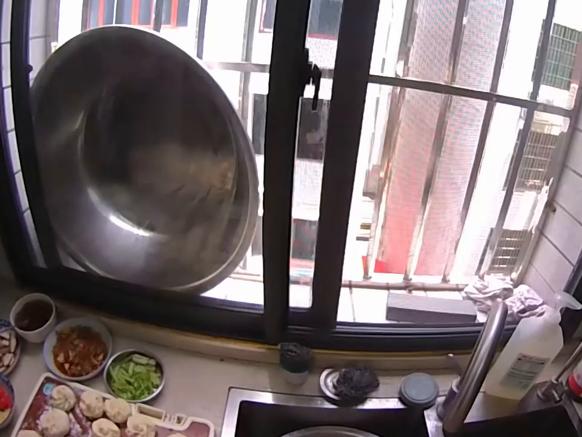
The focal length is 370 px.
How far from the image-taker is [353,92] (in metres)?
0.534

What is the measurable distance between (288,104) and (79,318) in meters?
0.691

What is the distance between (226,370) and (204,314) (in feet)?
0.416

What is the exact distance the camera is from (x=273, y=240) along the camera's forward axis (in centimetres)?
62.2

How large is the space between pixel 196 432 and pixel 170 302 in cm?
31.2

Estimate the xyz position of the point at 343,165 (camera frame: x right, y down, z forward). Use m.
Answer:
(0.086, -0.087, 0.600)

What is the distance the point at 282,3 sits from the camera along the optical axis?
1.450 ft

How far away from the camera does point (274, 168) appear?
559mm

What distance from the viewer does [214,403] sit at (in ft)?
2.124

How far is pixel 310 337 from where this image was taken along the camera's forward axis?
30.19 inches

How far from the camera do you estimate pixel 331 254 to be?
2.241ft

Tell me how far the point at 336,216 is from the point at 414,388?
39.0cm

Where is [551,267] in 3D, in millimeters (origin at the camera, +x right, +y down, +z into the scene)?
(691, 154, 822)

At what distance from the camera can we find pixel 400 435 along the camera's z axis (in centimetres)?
64.3

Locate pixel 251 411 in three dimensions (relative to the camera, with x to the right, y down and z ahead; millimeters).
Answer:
(-108, 435, 764)

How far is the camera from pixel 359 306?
2.887 ft
